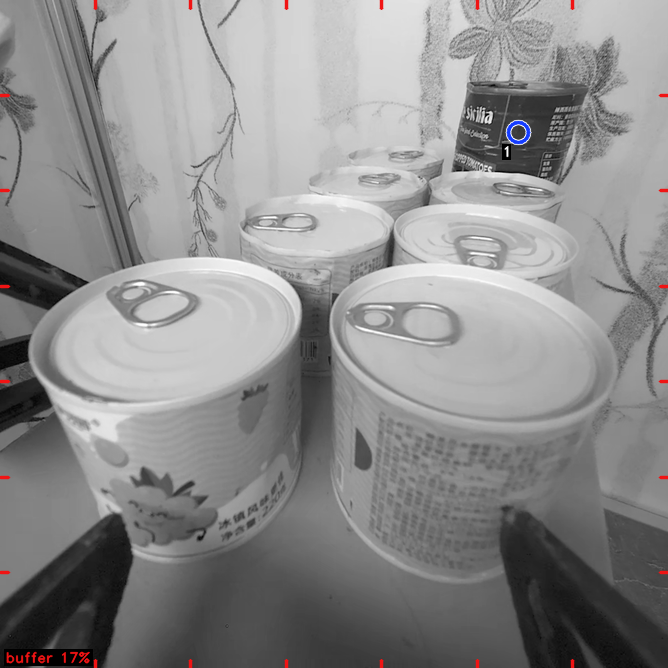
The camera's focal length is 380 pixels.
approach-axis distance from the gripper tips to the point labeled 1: 0.199 meters.
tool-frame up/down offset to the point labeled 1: Up: 0.079 meters.
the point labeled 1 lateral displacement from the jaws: Right: 0.131 meters.
